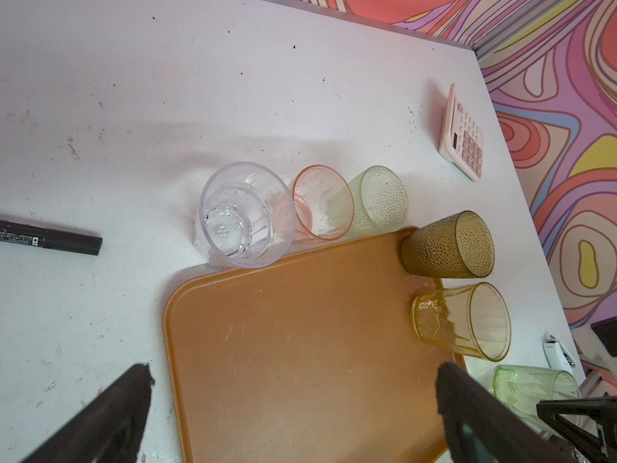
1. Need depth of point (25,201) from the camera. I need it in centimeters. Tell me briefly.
In camera coordinates, point (25,201) has a depth of 23.1 centimeters.
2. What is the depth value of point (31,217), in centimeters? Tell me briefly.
From the lens, point (31,217) is about 23.2 centimeters away.
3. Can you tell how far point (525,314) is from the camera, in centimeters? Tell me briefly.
Point (525,314) is at a depth of 57.8 centimeters.
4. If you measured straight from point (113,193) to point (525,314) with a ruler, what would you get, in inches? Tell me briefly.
As the crow flies, point (113,193) to point (525,314) is 27.0 inches.
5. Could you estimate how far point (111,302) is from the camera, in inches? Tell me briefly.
The camera sees point (111,302) at a depth of 9.9 inches.
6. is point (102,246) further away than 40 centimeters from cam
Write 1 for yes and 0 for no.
0
